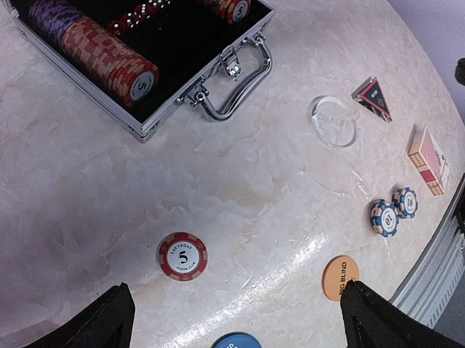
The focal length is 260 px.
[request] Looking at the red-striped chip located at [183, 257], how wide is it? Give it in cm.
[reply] I'd say 3.9 cm.
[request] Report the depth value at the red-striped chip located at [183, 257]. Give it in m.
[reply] About 0.195 m.
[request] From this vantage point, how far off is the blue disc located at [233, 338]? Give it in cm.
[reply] 19.1 cm from the camera.
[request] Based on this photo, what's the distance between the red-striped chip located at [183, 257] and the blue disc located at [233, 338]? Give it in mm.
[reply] ~86 mm
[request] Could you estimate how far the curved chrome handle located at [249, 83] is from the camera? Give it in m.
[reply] That's 0.236 m.
